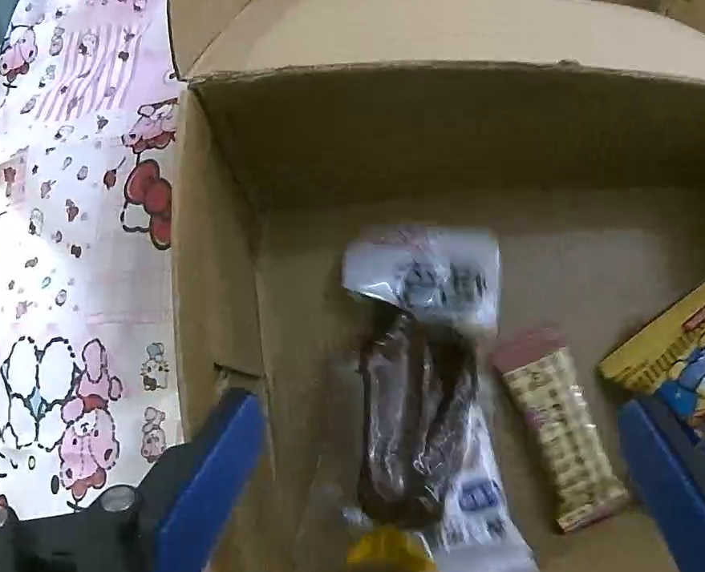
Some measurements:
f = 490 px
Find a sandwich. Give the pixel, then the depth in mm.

No sandwich in view, so I can't say.

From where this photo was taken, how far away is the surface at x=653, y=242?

Somewhere near 233 millimetres.

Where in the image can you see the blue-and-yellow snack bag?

x=693, y=376

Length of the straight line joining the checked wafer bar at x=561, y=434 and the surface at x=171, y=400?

It's about 185 millimetres.

